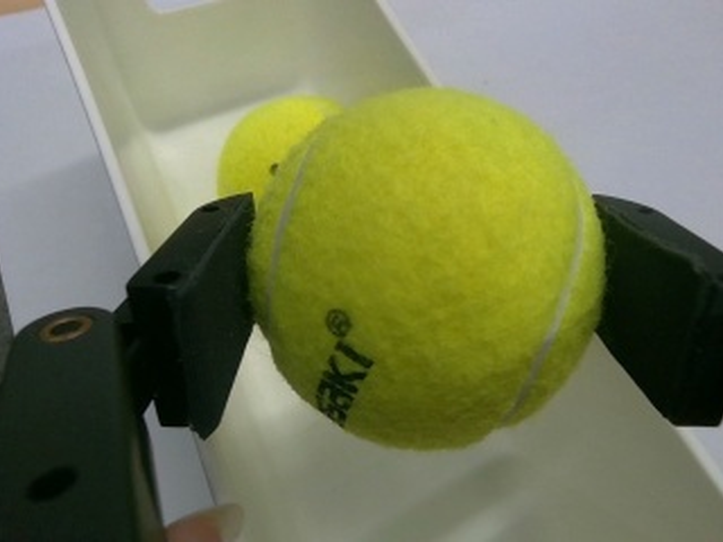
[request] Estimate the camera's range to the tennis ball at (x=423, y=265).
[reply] 2.4 inches
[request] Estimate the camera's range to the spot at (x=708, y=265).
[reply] 2.9 inches
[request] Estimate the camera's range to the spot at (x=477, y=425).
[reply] 2.9 inches
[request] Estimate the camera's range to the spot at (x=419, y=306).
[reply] 2.4 inches
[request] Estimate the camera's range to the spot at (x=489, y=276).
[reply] 2.4 inches
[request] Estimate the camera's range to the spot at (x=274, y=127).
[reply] 6.9 inches
